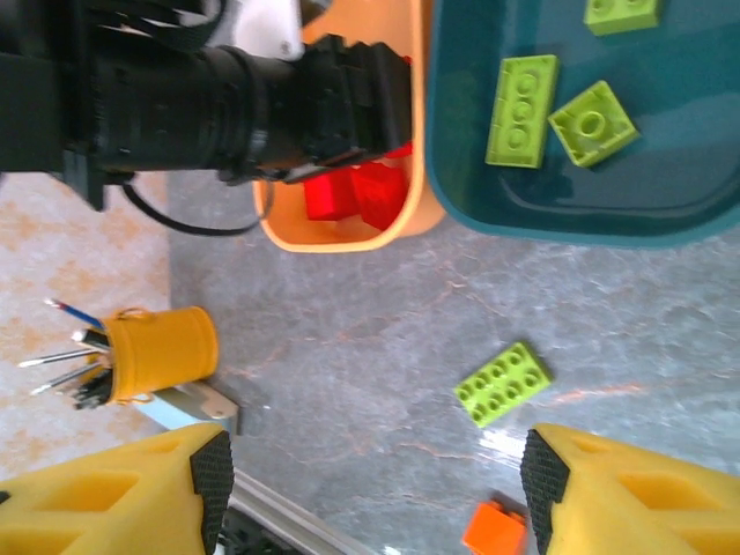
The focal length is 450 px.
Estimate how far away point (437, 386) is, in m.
0.341
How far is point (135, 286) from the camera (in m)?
0.653
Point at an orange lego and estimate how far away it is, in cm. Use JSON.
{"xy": [494, 532], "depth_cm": 29.4}
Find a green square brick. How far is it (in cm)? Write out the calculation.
Position in the image: (594, 127)
Edges: (574, 98), (610, 155)
Apparent size = sqrt((610 - 574)**2 + (155 - 98)**2) = 67 px
True size ~ 3.7 cm
Distance from the camera = focal length * true size / apparent size = 450 * 3.7 / 67 = 24.9 cm
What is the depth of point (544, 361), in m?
0.287
